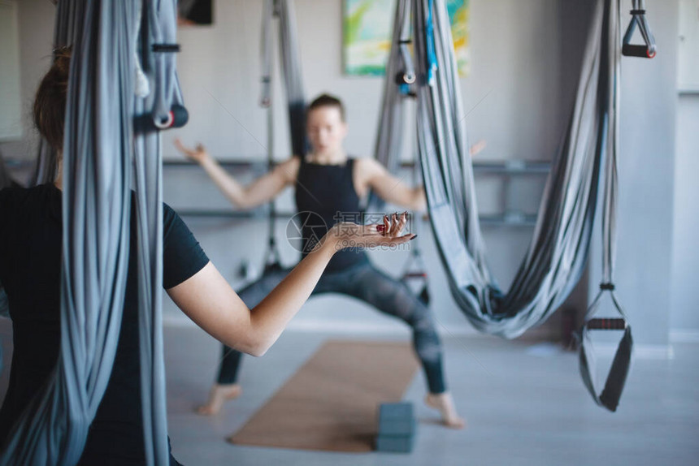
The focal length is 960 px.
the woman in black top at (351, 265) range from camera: 3.797m
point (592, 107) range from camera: 2.818m
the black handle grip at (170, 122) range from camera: 2.320m
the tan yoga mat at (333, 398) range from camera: 4.206m
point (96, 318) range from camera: 2.260m
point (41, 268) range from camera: 2.253m
